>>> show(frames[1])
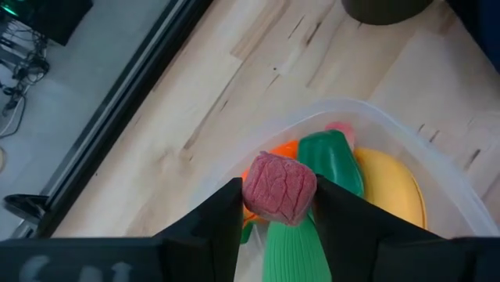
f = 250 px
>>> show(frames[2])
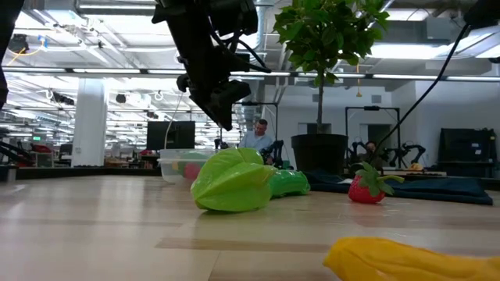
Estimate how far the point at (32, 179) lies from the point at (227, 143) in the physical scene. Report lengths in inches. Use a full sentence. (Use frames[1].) The vector from the point at (227, 143) to the point at (32, 179) has a length of 90.6 inches.
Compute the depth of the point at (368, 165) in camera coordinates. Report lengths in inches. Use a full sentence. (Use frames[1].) Measured from the camera, the point at (368, 165) is 6.7 inches away.
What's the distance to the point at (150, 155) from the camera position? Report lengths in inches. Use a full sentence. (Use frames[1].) The range from the camera to the point at (150, 155) is 11.4 inches.
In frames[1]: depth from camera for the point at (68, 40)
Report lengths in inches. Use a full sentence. The point at (68, 40) appears at a camera distance of 85.4 inches.
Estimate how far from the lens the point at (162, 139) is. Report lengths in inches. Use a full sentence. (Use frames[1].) The point at (162, 139) lies at roughly 11.4 inches from the camera.
